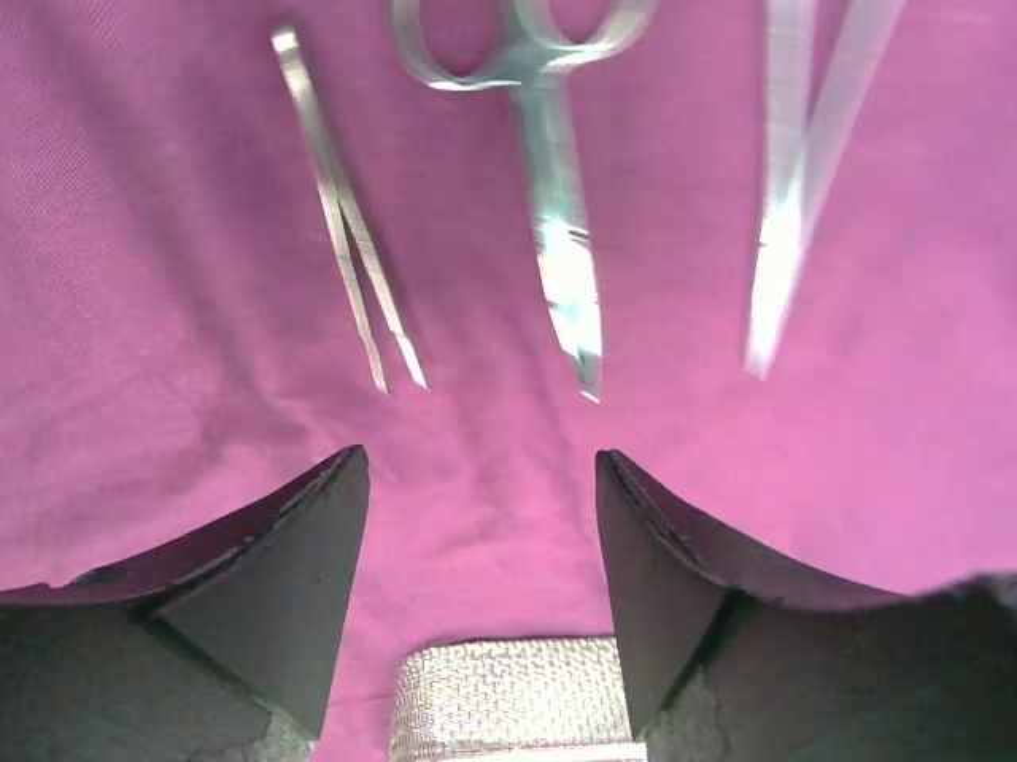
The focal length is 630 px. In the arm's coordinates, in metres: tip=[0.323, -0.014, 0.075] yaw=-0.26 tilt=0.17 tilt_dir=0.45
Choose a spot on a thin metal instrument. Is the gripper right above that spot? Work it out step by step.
Thin metal instrument: pixel (803, 150)
Spot straight below the gripper: (467, 316)
Offset right in the image ~ 0.088 m
Offset up in the image ~ 0.049 m
Image right, in the arm's axes = (cos(yaw), sin(yaw)) = (cos(-0.26), sin(-0.26)) = (0.966, -0.257)
Image up, in the arm's axes = (-sin(yaw), cos(yaw)) = (0.257, 0.966)
Move = offset right * image right + offset up * image up = 0.088 * (0.966, -0.257) + 0.049 * (0.257, 0.966) = (0.098, 0.025) m
Target = tip + move = (0.323, -0.014) + (0.098, 0.025) = (0.421, 0.011) m
Distance to move = sqrt(0.098**2 + 0.025**2) = 0.101 m
Lined up (within 0.02 m)? 0.101 >= 0.02, so no
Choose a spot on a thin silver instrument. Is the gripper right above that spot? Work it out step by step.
Thin silver instrument: pixel (340, 207)
Spot straight below the gripper: (467, 316)
Offset right in the image ~ -0.030 m
Offset up in the image ~ 0.040 m
Image right, in the arm's axes = (cos(yaw), sin(yaw)) = (cos(-0.26), sin(-0.26)) = (0.966, -0.257)
Image up, in the arm's axes = (-sin(yaw), cos(yaw)) = (0.257, 0.966)
Move = offset right * image right + offset up * image up = -0.030 * (0.966, -0.257) + 0.040 * (0.257, 0.966) = (-0.019, 0.046) m
Target = tip + move = (0.323, -0.014) + (-0.019, 0.046) = (0.304, 0.032) m
Distance to move = sqrt((-0.019)**2 + 0.046**2) = 0.050 m
Lined up (within 0.02 m)? 0.050 >= 0.02, so no
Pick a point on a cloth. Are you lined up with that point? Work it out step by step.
Cloth: pixel (185, 369)
Spot straight below the gripper: (467, 316)
Offset right in the image ~ -0.088 m
Offset up in the image ~ -0.014 m
Image right, in the arm's axes = (cos(yaw), sin(yaw)) = (cos(-0.26), sin(-0.26)) = (0.966, -0.257)
Image up, in the arm's axes = (-sin(yaw), cos(yaw)) = (0.257, 0.966)
Move = offset right * image right + offset up * image up = -0.088 * (0.966, -0.257) + (-0.014) * (0.257, 0.966) = (-0.089, 0.009) m
Target = tip + move = (0.323, -0.014) + (-0.089, 0.009) = (0.234, -0.005) m
Distance to move = sqrt((-0.089)**2 + 0.009**2) = 0.089 m
Lined up (within 0.02 m)? 0.089 >= 0.02, so no
